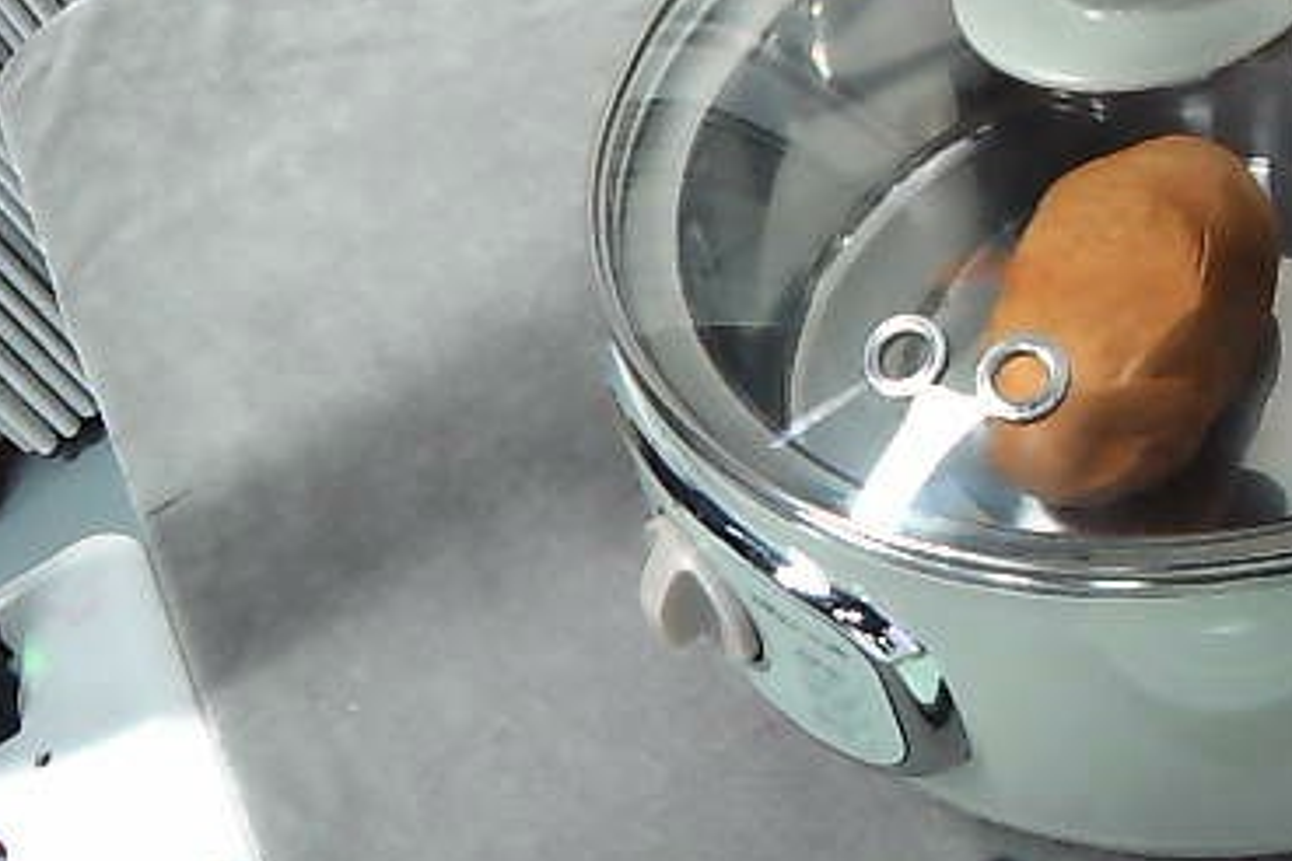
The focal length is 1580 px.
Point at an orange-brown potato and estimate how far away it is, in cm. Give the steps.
Location: (1139, 264)
Edges: (1040, 498), (1217, 144)
Span in the image = √((1217 - 1040)² + (498 - 144)²) = 396 px
Physical span ≈ 8.8 cm
Distance = focal length × physical span / span in the image = 1580 × 8.8 / 396 = 35.1 cm
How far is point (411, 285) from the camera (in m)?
0.57
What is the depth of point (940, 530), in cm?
28.3
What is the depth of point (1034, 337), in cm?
34.4
